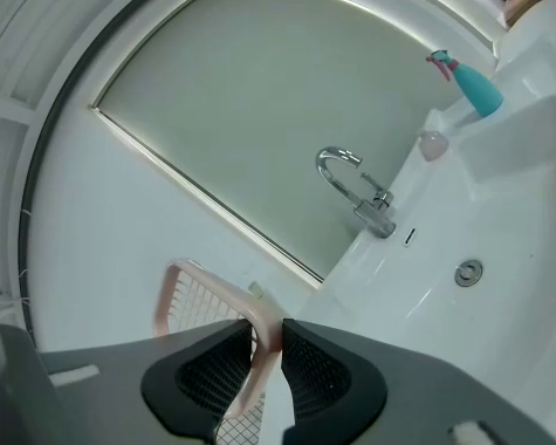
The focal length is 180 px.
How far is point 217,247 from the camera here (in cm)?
51.5

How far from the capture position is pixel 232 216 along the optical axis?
2.051 ft

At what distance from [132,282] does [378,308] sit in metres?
0.822

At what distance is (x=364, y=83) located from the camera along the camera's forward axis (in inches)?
24.57

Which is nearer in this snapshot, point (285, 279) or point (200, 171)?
point (285, 279)

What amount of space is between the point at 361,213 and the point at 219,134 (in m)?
0.615

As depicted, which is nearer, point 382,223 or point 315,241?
point 382,223

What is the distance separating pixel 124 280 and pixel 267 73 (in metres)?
1.072

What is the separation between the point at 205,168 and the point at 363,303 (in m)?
0.707

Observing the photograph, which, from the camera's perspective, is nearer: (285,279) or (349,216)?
(285,279)

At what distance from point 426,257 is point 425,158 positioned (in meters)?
0.339

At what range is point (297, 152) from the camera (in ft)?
2.113

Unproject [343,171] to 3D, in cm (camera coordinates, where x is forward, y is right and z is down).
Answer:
(62.8, 24.1, -18.9)

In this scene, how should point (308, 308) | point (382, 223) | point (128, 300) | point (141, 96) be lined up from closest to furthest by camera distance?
point (382, 223), point (308, 308), point (128, 300), point (141, 96)

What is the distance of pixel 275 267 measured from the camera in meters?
0.497

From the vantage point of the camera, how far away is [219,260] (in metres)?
0.514

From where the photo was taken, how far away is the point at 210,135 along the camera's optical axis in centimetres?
67.7

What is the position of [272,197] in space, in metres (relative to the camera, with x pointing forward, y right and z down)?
(0.649, -0.021, -0.093)

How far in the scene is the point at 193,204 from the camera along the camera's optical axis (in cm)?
52.5

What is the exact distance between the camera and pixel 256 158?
65.7 centimetres

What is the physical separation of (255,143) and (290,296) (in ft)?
1.854

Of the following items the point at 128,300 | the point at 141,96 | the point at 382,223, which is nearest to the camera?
the point at 382,223

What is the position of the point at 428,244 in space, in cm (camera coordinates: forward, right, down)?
(28.5, 29.3, 3.6)
